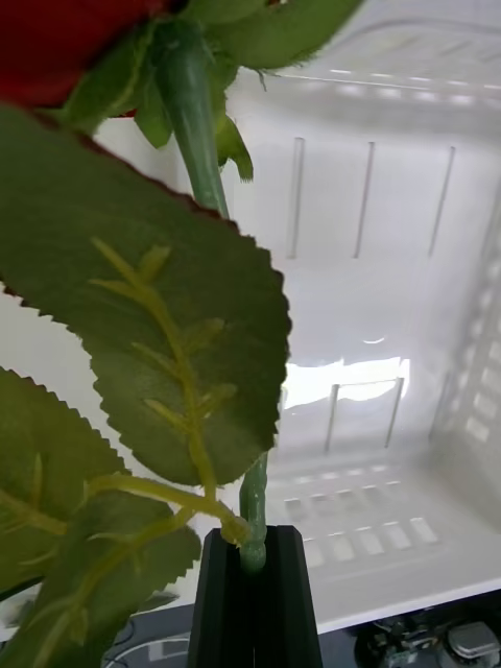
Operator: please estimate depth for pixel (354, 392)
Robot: 13.2 inches
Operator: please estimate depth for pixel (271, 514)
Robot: 13.6 inches
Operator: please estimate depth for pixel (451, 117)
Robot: 10.2 inches
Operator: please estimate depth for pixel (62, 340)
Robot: 10.5 inches
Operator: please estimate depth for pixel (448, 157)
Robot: 10.6 inches
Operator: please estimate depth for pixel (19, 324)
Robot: 10.1 inches
